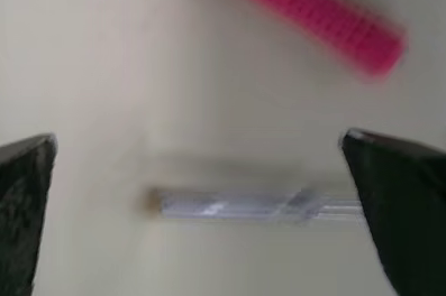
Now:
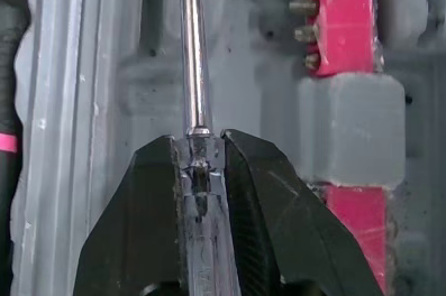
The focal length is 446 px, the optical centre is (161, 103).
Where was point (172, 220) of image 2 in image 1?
on the gripper
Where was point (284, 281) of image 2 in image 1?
on the gripper
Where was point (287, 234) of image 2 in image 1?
on the gripper
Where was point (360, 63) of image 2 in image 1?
out of view
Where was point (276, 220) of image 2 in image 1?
on the gripper
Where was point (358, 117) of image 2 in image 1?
out of view
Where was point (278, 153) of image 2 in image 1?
on the gripper
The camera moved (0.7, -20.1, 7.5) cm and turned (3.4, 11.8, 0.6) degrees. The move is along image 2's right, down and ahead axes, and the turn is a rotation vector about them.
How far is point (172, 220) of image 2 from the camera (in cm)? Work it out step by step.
Match in image 1: it moves with the camera, so can't triangulate
Depth by eye ~ 6.7 cm
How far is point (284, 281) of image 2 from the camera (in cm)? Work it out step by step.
Match in image 1: it moves with the camera, so can't triangulate
Depth by eye ~ 5.8 cm
